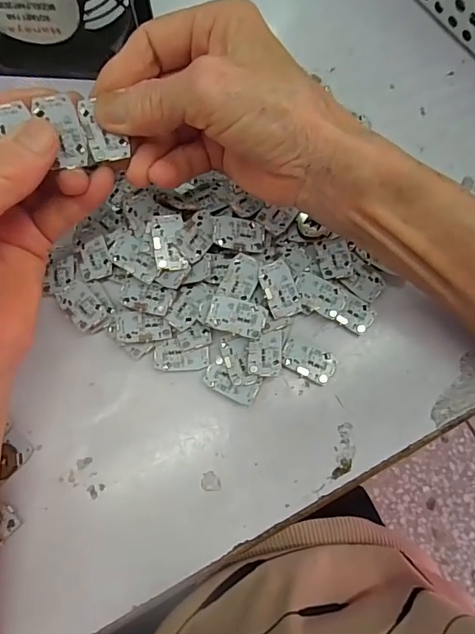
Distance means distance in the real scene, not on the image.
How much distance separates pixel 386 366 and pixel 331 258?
0.067 metres

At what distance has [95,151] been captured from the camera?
0.206 m

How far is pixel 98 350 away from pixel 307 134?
0.157m

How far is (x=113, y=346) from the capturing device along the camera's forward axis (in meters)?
0.255

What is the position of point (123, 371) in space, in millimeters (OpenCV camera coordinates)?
(-63, 30, 253)

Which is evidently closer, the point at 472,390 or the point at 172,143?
the point at 172,143

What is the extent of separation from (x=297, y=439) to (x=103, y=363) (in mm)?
113

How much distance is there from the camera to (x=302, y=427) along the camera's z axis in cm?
24.6

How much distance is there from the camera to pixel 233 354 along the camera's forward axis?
247 mm

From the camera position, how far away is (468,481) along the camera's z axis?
1006 millimetres

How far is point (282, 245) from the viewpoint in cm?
26.4

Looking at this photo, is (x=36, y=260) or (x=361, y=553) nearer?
(x=36, y=260)

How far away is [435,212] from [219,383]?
0.134 m

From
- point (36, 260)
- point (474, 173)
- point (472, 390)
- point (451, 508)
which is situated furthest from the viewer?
point (451, 508)

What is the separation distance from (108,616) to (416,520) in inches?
36.43

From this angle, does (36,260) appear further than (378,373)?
No

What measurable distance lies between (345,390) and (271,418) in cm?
4.3

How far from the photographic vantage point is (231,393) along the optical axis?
246mm

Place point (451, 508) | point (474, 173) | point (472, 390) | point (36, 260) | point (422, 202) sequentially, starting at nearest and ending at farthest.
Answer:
point (422, 202) → point (36, 260) → point (472, 390) → point (474, 173) → point (451, 508)

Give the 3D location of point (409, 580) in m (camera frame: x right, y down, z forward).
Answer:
(0.135, 0.208, 0.362)

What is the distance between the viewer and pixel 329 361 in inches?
9.79

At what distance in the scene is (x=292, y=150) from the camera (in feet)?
0.614

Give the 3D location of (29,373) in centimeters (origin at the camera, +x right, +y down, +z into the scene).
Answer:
(-11.5, 3.1, 25.3)
